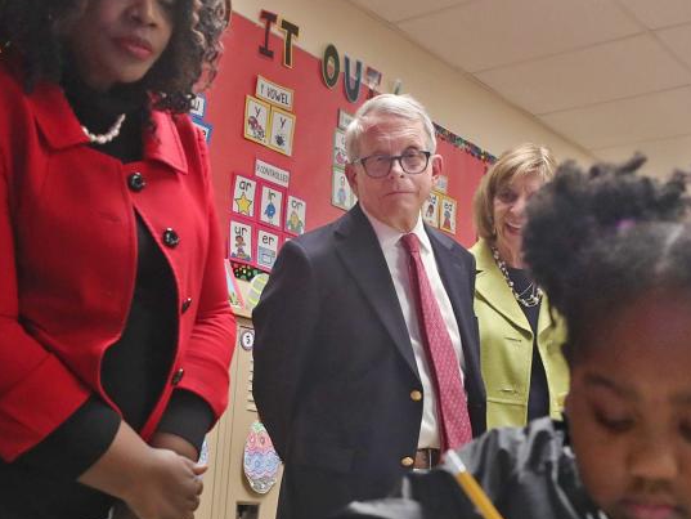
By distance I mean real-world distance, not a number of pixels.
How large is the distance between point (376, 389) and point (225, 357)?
0.44 metres

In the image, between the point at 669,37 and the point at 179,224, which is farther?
the point at 669,37

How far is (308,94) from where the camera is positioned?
3970mm

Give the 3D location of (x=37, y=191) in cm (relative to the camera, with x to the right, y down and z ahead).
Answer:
(-34, -7, 111)

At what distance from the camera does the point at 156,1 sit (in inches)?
47.8

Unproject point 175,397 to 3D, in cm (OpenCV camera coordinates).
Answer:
(-21, 17, 121)

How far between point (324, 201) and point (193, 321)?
2.74 meters

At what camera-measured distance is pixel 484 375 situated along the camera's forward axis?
1883 mm

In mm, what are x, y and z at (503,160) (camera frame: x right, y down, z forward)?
(361, -225, 2222)

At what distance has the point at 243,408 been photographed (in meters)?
3.00

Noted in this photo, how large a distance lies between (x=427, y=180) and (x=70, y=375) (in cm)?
106

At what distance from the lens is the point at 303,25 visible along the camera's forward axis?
13.1 ft

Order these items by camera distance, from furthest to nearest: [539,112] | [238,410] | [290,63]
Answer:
[539,112], [290,63], [238,410]

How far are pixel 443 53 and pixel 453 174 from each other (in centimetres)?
58

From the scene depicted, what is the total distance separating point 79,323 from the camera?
1.10 m

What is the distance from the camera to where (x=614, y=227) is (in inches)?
34.1

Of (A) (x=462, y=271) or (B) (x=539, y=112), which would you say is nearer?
(A) (x=462, y=271)

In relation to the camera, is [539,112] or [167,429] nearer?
[167,429]

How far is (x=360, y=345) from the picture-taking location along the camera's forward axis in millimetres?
1723

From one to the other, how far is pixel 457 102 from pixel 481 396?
10.7 ft

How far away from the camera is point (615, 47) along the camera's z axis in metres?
4.51

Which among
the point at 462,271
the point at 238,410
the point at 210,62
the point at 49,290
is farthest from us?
the point at 238,410

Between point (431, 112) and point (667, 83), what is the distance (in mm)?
1220
